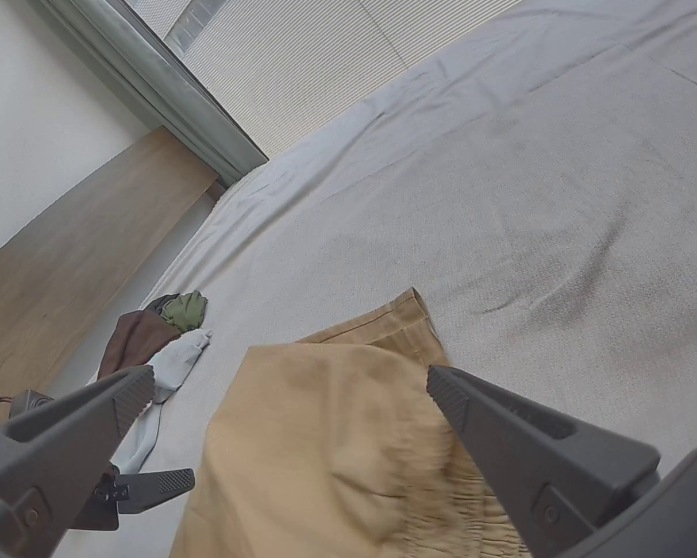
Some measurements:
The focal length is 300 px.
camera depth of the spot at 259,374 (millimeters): 266
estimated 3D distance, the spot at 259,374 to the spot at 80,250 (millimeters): 957
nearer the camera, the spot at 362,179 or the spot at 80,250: spot at 362,179
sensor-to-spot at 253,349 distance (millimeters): 317
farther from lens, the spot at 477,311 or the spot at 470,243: spot at 470,243
